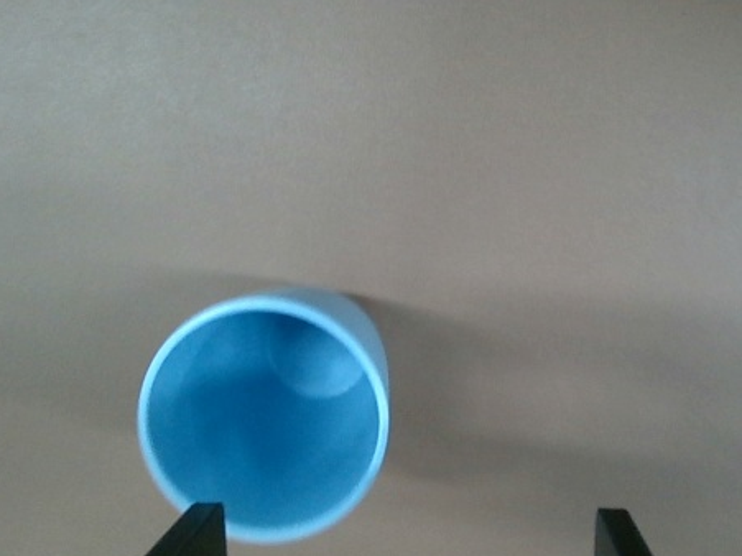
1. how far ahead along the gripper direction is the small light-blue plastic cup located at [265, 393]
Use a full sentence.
Only counting the approach direction, the small light-blue plastic cup located at [265, 393] is forward of the fingertip plane by 12.1 centimetres.
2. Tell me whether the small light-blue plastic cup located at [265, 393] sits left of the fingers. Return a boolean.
true
